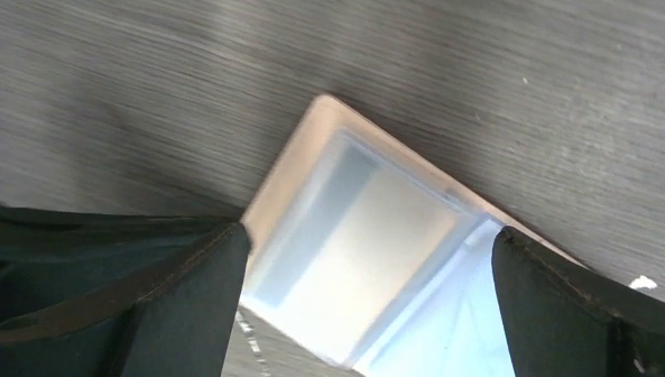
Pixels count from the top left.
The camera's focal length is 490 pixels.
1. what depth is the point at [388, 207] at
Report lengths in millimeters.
The z-distance from the camera to the point at [388, 207] is 196 millimeters.
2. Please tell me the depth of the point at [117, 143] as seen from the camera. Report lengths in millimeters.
The photo places the point at [117, 143] at a depth of 210 millimeters.
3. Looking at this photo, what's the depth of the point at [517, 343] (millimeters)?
From the viewpoint of this photo, the point at [517, 343] is 121 millimeters away.
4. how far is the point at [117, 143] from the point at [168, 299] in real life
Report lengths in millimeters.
From the point at [168, 299] to the point at [117, 143] it is 132 millimeters.
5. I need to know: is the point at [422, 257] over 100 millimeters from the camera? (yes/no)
Yes
